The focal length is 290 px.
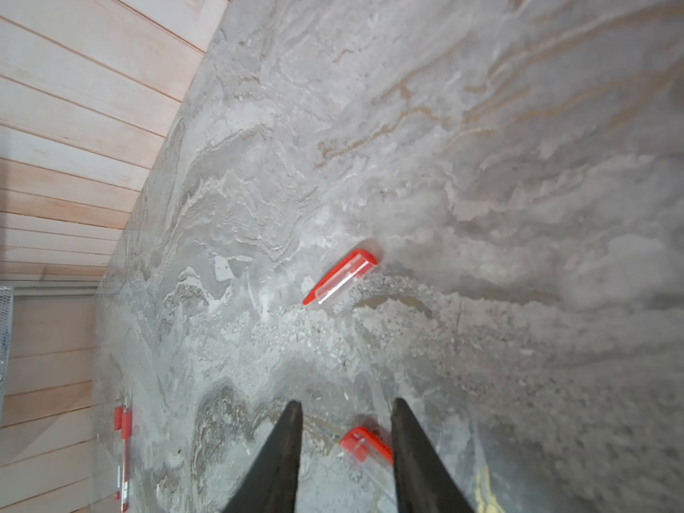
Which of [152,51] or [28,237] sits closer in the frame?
[152,51]

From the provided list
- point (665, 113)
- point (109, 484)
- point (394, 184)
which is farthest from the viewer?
point (109, 484)

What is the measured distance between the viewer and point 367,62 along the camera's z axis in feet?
0.45

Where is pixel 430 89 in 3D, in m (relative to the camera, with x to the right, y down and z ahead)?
(0.035, -0.062, 0.113)

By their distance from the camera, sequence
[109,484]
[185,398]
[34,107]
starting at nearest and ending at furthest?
[185,398] < [34,107] < [109,484]

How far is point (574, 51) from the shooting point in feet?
0.26

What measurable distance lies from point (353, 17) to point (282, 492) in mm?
184

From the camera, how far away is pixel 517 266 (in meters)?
0.09

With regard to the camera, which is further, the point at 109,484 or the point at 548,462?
the point at 109,484

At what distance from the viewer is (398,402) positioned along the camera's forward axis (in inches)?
3.58

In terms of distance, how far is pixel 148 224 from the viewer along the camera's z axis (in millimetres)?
424

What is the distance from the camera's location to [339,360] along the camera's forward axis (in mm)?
141

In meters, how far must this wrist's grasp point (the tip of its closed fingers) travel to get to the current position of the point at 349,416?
0.04

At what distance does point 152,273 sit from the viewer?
1.307 ft

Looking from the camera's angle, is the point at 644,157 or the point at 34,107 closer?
the point at 644,157

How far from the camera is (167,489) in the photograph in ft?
1.02

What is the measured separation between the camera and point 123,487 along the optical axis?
1.405 ft

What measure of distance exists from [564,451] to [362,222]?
10.1 cm

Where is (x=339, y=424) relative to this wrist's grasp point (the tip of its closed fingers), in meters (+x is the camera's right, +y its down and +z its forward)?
(-0.004, 0.026, 0.044)

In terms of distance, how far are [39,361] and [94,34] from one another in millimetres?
714

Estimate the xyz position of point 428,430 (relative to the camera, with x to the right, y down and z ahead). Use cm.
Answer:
(3.2, 6.1, 10.7)

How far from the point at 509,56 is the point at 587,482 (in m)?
0.12

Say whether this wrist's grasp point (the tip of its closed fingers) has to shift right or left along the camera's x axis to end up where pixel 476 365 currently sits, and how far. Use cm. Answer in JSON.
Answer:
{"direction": "right", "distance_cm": 4.3}

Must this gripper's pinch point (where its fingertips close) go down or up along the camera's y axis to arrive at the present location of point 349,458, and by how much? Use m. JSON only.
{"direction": "down", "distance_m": 0.036}

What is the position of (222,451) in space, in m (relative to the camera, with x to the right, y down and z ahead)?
(-0.093, 0.142, 0.227)

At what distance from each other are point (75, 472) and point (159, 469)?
1.740ft

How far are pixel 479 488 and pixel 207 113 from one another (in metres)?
0.33
